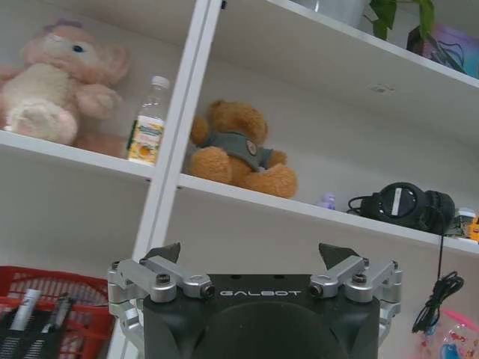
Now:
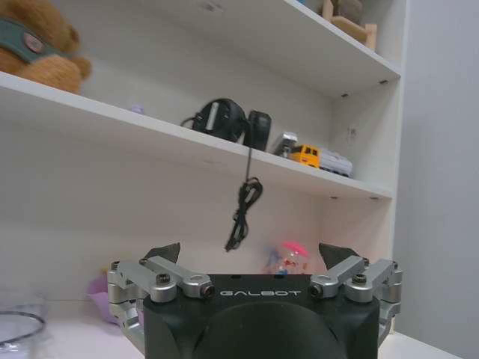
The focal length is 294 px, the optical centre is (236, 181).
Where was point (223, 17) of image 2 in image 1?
[391, 96]
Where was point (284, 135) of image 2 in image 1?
[461, 212]
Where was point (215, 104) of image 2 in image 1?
[399, 190]
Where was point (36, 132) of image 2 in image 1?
[235, 209]
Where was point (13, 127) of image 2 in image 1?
[220, 206]
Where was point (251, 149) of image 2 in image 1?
[442, 238]
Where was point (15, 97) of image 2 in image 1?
[259, 205]
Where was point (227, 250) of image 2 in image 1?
[415, 332]
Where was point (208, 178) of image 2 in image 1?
[367, 243]
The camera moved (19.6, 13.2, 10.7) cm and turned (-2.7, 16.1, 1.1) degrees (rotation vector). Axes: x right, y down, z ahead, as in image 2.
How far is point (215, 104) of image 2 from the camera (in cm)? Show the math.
Same point in image 1: (399, 190)
Lens distortion: small
With the camera's turn undone = (399, 190) rotated by (2.7, -16.1, -1.1) degrees = (303, 174)
Shift in x = 303 - 215 = 88 px
Pixels from centre = 303 - 236 = 67 px
Depth = (focal length * move right - pixels from centre * move ahead) / shift = (294 * 19.6 - 67 * 10.7) / 88 = (5762.4 - 716.9) / 88 = 5045.5 / 88 = 57.3 cm
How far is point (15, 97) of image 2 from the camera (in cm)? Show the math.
Same point in image 1: (259, 205)
Lens distortion: small
With the camera's turn undone = (259, 205) rotated by (2.7, -16.1, -1.1) degrees = (176, 192)
Shift in x = 176 - 15 = 161 px
Pixels from centre = 176 - 236 = -60 px
Depth = (focal length * move right - pixels from centre * move ahead) / shift = (294 * 19.6 - (-60) * 10.7) / 161 = (5762.4 - (-642)) / 161 = 6404.4 / 161 = 39.8 cm
